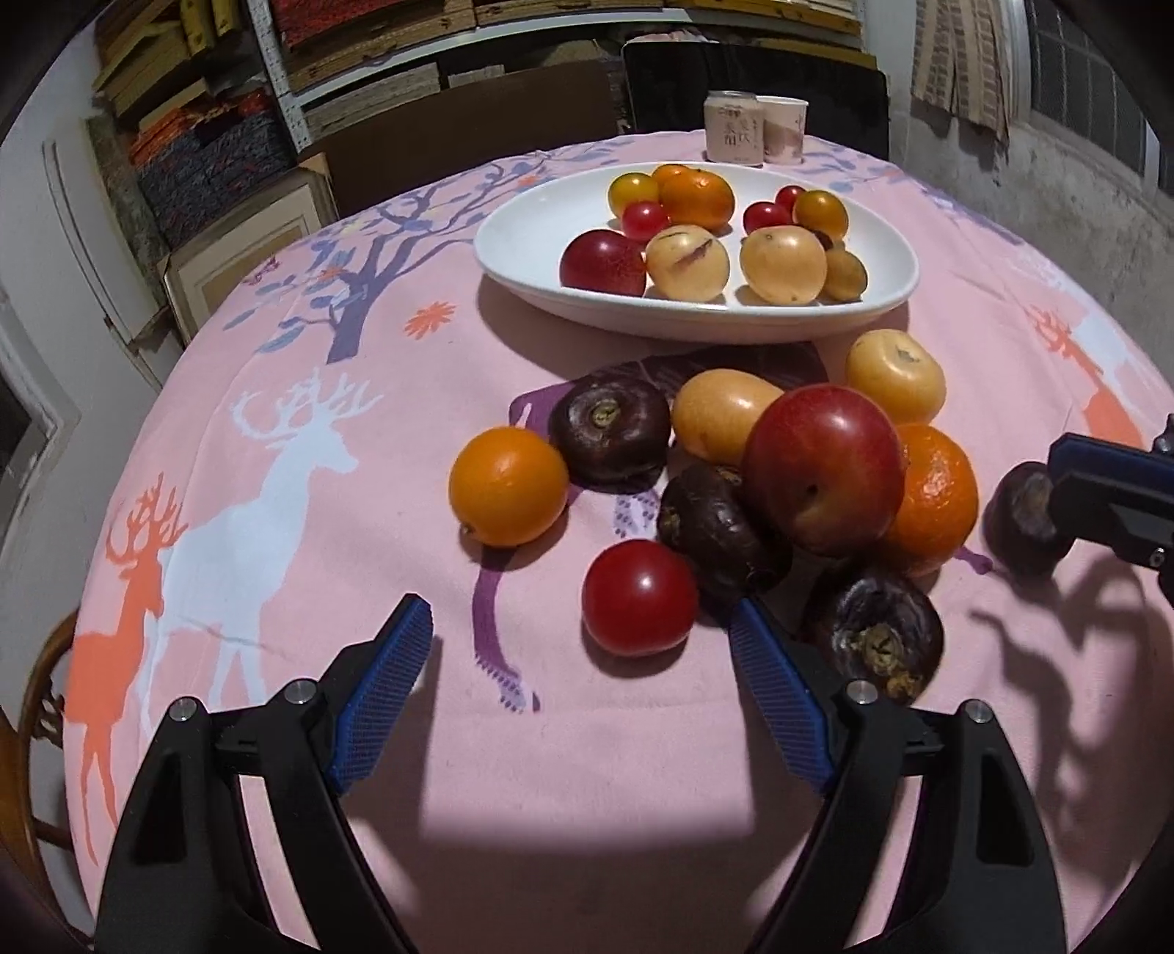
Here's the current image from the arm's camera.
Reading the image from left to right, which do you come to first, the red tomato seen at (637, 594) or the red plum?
the red tomato
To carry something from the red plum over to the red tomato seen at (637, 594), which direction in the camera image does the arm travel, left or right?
left
